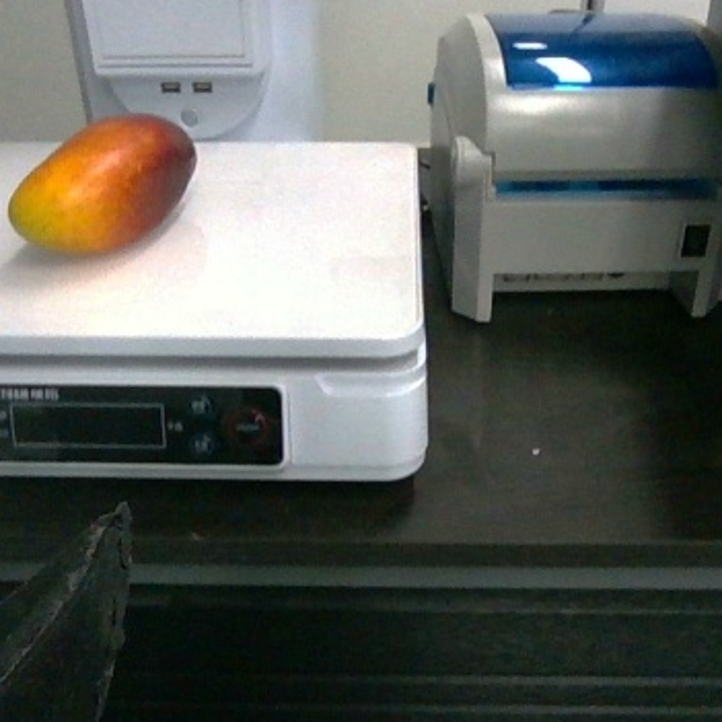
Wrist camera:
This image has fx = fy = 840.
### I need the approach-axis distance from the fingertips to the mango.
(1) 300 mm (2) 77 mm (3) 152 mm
(1) 300 mm

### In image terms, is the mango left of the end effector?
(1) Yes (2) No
(1) Yes

